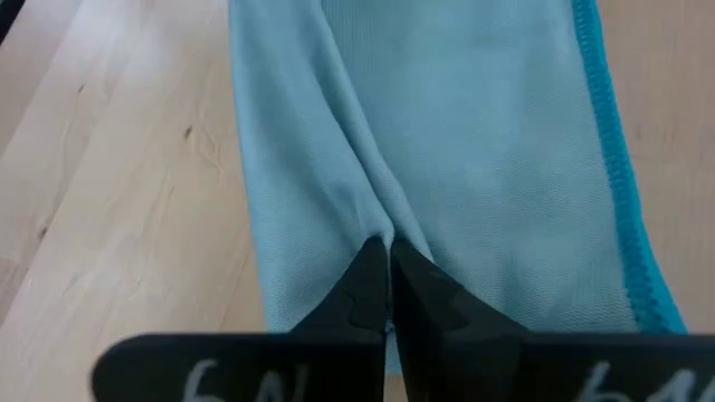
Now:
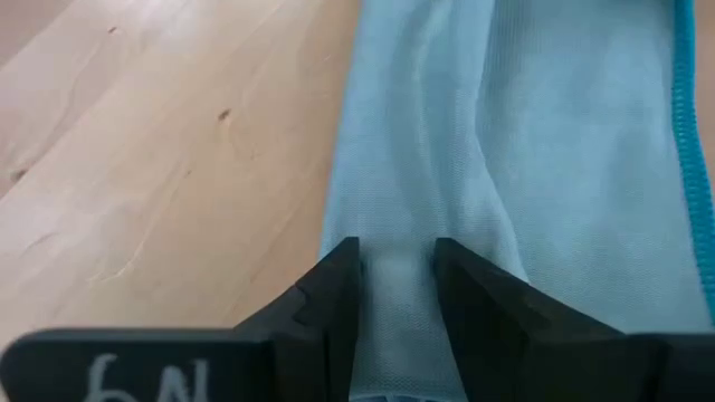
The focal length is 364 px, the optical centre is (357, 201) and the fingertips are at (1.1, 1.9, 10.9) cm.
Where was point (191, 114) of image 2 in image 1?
[161, 140]
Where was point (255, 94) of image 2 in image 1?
[209, 103]
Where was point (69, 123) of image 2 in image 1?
[69, 178]
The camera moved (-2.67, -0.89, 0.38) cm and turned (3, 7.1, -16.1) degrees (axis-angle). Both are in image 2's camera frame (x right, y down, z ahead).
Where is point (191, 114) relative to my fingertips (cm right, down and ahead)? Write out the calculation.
In image 1: (161, 140)
Lens distortion: small
Without the rotation = (161, 140) rotated by (-3, -7.1, 16.1) degrees = (126, 94)
Shift in x = 126 - 191 = -65 px
Pixels from centre = 126 - 357 = -231 px
Depth = (focal length × move right - pixels from centre × move ahead) / shift = (364 × (-2.67) - (-231) × 0.38) / (-65) = (-971.88 - (-87.78)) / (-65) = -884.1 / (-65) = 13.6 cm
Right of the camera = (x - centre x) × depth / focal length = (191 - 357) × 13.6 / 364 = -6.2 cm
Down from the camera = (y - centre y) × depth / focal length = (114 - 201) × 13.6 / 364 = -3.3 cm
From the fingertips = (right, down, depth) - fingertips = (-6.2, -3.3, 13.6) - (1.1, 1.9, 10.9) = (-7.3, -5.2, 2.7) cm
If I closed now, would that point be between the fingertips? no
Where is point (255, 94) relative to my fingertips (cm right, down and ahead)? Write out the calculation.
In image 1: (209, 103)
Lens distortion: small
Without the rotation = (209, 103) rotated by (-3, -7.1, 16.1) degrees = (189, 73)
Shift in x = 189 - 255 = -66 px
Pixels from centre = 189 - 357 = -168 px
Depth = (focal length × move right - pixels from centre × move ahead) / shift = (364 × (-2.67) - (-168) × 0.38) / (-66) = (-971.88 - (-63.84)) / (-66) = -908.04 / (-66) = 13.8 cm
Right of the camera = (x - centre x) × depth / focal length = (255 - 357) × 13.8 / 364 = -3.9 cm
Down from the camera = (y - centre y) × depth / focal length = (94 - 201) × 13.8 / 364 = -4.1 cm
From the fingertips = (right, down, depth) - fingertips = (-3.9, -4.1, 13.8) - (1.1, 1.9, 10.9) = (-5.0, -6.0, 2.9) cm
If I closed now, would that point be between the fingertips? no
